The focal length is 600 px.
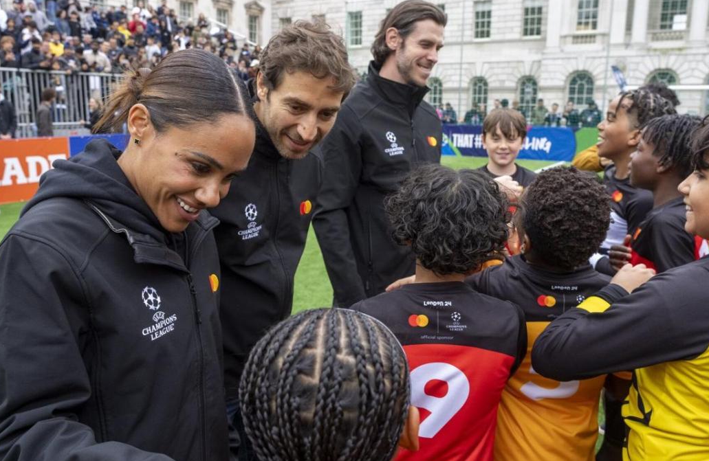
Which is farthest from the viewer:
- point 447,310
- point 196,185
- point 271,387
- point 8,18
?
point 8,18

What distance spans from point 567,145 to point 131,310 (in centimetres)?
1900

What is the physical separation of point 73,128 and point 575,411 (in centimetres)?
1575

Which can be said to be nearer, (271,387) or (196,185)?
(271,387)

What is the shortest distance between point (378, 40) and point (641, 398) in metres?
2.46

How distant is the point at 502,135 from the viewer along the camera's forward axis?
172 inches

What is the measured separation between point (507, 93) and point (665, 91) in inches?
1246

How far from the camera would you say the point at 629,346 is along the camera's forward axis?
1.64 m

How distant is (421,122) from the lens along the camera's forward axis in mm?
3708

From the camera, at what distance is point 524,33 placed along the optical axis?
3468cm

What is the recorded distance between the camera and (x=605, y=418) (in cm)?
265

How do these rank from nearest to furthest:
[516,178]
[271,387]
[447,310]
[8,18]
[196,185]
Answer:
[271,387]
[196,185]
[447,310]
[516,178]
[8,18]

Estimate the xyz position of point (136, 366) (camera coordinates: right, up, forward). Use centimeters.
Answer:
(-52, -32, 141)

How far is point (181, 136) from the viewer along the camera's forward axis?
1535 millimetres

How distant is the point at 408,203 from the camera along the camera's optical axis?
2.01 m

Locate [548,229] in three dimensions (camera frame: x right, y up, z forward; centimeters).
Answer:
(66, 0, 202)

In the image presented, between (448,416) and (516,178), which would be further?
(516,178)

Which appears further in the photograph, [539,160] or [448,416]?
[539,160]

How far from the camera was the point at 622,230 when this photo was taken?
3.77 meters

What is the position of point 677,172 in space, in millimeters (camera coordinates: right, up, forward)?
(1626, 294, 2983)

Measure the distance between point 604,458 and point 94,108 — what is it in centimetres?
1508

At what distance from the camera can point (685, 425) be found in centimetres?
167

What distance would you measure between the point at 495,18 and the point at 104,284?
37.2 meters
